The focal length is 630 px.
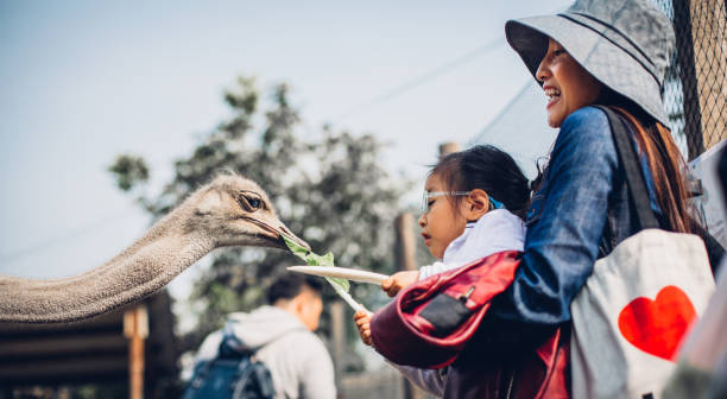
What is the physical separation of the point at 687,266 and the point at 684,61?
1.66 meters

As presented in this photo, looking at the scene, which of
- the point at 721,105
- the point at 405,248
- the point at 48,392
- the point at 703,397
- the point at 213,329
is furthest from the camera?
the point at 213,329

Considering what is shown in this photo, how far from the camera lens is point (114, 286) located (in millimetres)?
2705

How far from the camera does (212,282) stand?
16891 mm

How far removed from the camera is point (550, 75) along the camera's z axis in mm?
2084

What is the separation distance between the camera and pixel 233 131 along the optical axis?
1706cm

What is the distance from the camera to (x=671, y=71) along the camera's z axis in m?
2.92

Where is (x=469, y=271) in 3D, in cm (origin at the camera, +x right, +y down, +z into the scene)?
(28, 19, 165)

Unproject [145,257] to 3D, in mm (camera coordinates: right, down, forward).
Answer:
(-962, 254, 2773)

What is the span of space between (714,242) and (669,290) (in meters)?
0.56

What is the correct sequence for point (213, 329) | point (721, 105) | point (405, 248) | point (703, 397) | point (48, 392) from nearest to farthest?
1. point (703, 397)
2. point (721, 105)
3. point (405, 248)
4. point (48, 392)
5. point (213, 329)

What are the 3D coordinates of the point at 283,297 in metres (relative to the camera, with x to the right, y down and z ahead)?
(-0.55, 0.67, 4.28)

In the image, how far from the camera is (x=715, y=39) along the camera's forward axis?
105 inches

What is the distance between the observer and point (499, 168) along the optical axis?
2471 millimetres

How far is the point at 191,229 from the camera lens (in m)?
2.99

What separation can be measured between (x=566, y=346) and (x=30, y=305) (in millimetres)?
2236

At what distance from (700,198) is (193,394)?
9.90 ft

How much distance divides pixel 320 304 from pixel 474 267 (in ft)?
9.88

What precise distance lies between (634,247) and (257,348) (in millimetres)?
2801

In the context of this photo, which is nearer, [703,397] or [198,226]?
[703,397]

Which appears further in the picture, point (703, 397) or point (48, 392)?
point (48, 392)

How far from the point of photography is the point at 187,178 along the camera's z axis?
16406 mm
